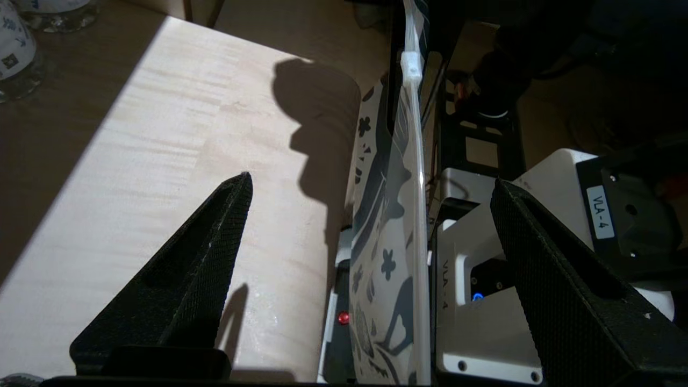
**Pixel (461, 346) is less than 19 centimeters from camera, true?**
nope

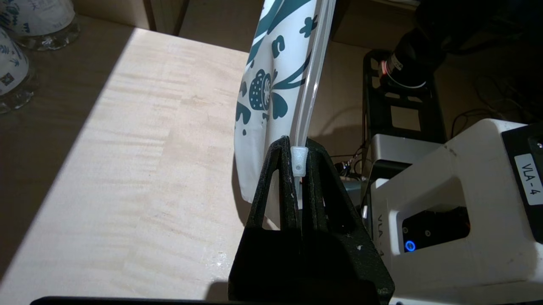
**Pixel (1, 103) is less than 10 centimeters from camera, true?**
nope

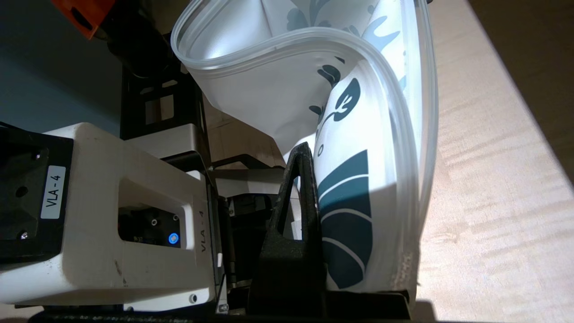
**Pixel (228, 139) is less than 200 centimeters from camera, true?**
yep

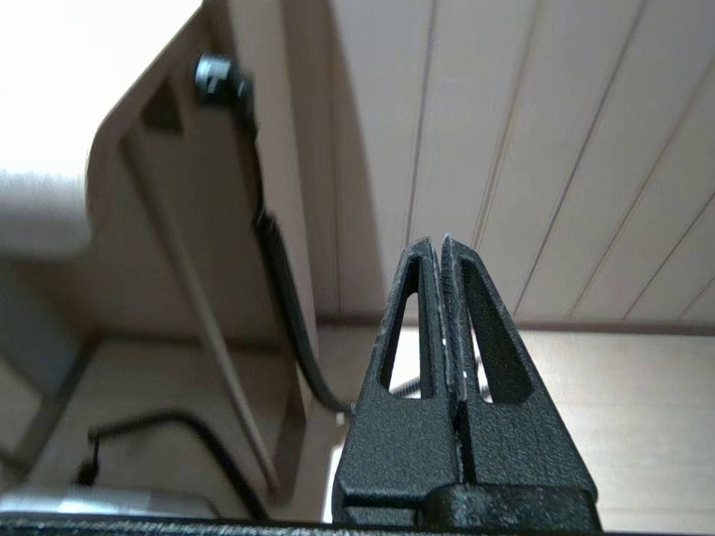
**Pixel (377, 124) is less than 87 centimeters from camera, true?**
yep

